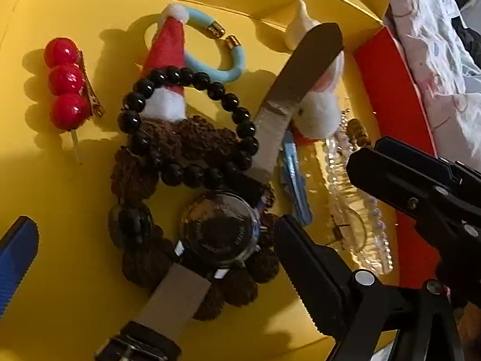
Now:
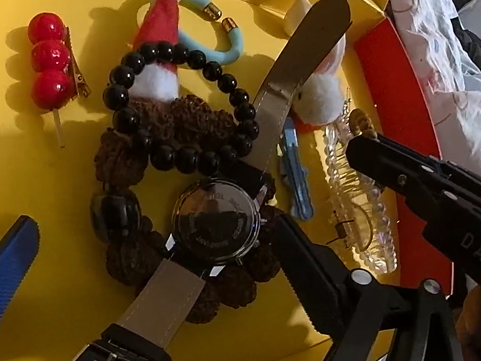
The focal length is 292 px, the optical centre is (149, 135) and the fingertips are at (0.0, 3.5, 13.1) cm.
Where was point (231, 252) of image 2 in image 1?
[234, 256]
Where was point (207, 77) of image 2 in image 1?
[211, 96]
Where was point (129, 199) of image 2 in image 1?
[142, 211]
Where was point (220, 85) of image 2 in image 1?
[224, 104]
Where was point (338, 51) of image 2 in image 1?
[336, 66]
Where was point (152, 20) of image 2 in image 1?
[160, 46]
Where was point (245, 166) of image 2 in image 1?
[247, 179]
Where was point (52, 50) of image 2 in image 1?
[68, 74]
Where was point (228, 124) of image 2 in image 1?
[230, 141]
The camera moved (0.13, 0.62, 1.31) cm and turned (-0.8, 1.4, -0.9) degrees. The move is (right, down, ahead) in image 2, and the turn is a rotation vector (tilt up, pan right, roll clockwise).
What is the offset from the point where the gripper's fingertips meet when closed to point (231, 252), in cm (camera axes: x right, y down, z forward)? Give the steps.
In image 1: (234, 256)
Lens distortion: too large to triangulate
Estimated depth ≈ 11.1 cm
Right of the camera ≈ 3.4 cm
Down from the camera ≈ 4.9 cm
From the fingertips = (right, down, depth) - fingertips = (3.4, 4.9, 11.1) - (0.0, 3.5, 13.1) = (3.4, 1.4, -2.0) cm
Between the fingers? maybe
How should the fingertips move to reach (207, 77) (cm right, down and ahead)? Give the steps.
In image 1: (211, 96)
Lens distortion: too large to triangulate
Estimated depth ≈ 13.6 cm
Right of the camera = (x - centre x) × depth / focal length = (207 - 149) × 13.6 / 292 = 2.7 cm
Down from the camera = (y - centre y) × depth / focal length = (77 - 135) × 13.6 / 292 = -2.7 cm
From the fingertips = (right, down, depth) - fingertips = (2.7, -2.7, 13.6) - (0.0, 3.5, 13.1) = (2.7, -6.2, 0.5) cm
Between the fingers? no
